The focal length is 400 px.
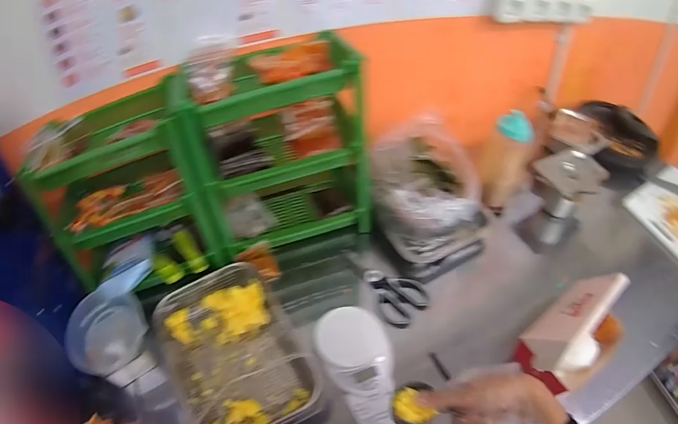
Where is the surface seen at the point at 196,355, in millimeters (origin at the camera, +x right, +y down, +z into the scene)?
(-249, 239, 620)

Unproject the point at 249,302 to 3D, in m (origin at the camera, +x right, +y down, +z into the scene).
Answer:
(-0.156, 0.153, 0.664)

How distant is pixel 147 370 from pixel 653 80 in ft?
5.856

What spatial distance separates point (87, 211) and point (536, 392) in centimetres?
76.7

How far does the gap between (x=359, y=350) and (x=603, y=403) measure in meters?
0.449

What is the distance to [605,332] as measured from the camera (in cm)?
56.0

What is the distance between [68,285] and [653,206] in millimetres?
1323

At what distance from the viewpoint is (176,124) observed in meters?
0.544

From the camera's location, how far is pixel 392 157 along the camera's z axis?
796 millimetres

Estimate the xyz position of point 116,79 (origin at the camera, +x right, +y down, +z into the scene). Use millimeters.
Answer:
(-409, -230, 608)

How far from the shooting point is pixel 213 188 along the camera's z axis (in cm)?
63.0

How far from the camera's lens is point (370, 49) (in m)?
0.792

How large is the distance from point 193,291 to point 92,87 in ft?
1.336

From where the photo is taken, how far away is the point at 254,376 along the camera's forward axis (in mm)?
593

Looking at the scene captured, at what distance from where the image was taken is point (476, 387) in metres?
0.372

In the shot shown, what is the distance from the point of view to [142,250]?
0.718 metres

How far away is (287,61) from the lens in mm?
653
